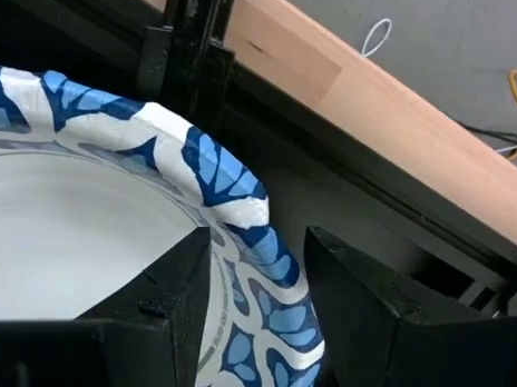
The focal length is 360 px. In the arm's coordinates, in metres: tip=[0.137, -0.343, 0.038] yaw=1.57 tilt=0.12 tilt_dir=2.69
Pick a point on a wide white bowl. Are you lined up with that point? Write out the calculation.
Wide white bowl: pixel (23, 242)
Going straight down, the gripper lands at: (267, 246)
Gap right in the image ≈ -0.086 m
Gap up in the image ≈ -0.009 m
Image right, in the arm's axes = (cos(yaw), sin(yaw)) = (cos(1.57), sin(1.57)) = (0.001, 1.000)
Image up, in the arm's axes = (-sin(yaw), cos(yaw)) = (-1.000, 0.001)
Move = gap right × image right + gap up × image up = -0.086 × (0.001, 1.000) + (-0.009) × (-1.000, 0.001) = (0.009, -0.086) m
Goal = tip + move = (0.137, -0.343) + (0.009, -0.086) = (0.146, -0.429) m
Length of the move = √(0.009² + (-0.086)²) = 0.086 m
Lined up (within 0.02 m)? 0.086 ≥ 0.02, so no
